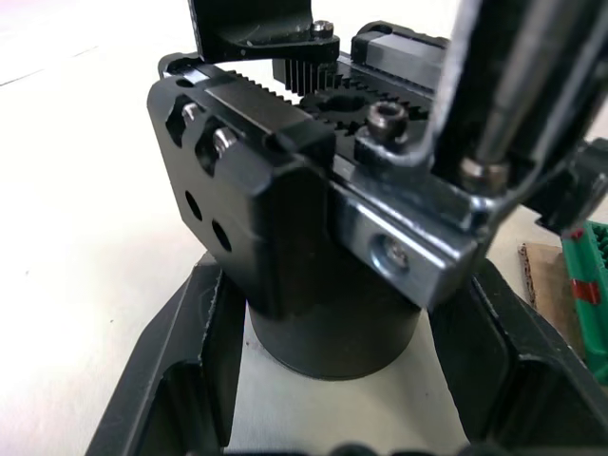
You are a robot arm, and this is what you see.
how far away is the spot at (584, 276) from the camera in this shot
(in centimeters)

It's about 10 centimeters away.

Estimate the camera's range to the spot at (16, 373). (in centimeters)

Roughly 9 centimeters from the viewpoint.

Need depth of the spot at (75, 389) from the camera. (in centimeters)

The spot at (75, 389) sits about 9 centimeters away.

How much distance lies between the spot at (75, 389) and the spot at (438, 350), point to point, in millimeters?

Looks like 86 millimeters.

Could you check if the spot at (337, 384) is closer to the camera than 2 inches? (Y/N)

N.

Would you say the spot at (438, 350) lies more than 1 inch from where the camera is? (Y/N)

Y.

